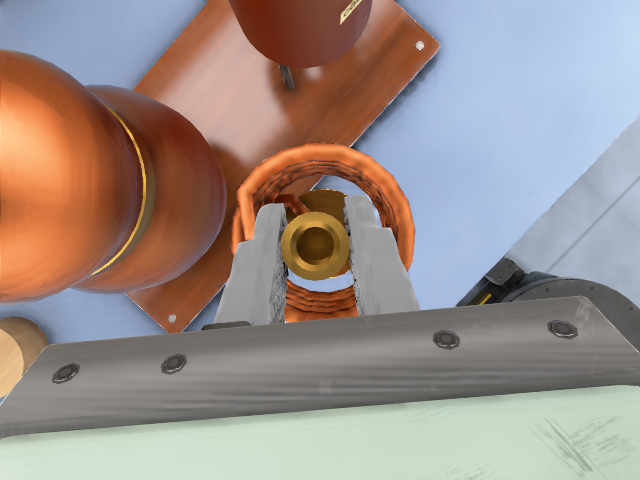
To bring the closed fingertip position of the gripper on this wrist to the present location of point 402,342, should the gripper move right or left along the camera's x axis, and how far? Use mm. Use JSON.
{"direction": "right", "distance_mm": 17}

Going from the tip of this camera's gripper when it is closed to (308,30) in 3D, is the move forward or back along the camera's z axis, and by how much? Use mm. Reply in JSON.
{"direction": "forward", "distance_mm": 71}

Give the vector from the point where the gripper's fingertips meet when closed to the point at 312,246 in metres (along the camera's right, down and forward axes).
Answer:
(-0.001, 0.011, -0.012)

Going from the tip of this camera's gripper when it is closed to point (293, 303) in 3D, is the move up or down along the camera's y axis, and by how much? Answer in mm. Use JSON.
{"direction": "down", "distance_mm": 42}

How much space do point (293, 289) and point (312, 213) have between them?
0.355 ft

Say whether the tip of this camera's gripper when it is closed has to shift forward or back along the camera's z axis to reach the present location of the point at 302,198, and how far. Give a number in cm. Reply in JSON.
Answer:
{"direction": "forward", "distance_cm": 9.0}

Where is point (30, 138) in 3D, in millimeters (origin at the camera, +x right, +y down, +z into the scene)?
(-112, -39, 149)

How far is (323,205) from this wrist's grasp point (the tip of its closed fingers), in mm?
91

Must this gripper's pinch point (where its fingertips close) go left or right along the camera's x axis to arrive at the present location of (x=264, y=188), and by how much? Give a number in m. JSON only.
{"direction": "left", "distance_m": 0.026}

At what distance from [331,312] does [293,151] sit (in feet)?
0.262

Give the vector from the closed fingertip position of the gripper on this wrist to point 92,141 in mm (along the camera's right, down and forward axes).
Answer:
(-97, -34, 2)

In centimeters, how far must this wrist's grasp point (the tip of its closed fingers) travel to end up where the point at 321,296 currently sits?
8.0

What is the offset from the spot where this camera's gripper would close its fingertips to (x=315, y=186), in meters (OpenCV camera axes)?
(-0.003, -0.045, 0.218)

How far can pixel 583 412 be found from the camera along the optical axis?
0.055 m

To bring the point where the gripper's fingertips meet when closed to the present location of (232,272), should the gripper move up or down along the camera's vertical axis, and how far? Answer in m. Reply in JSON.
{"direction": "down", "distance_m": 0.018}

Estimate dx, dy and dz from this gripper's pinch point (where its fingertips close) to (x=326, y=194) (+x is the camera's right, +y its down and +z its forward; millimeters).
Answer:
(6, -21, 89)

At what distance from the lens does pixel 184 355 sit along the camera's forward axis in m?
0.073

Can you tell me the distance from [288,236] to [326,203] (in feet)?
0.402

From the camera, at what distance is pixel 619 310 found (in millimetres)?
876

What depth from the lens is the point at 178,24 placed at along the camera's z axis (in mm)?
376
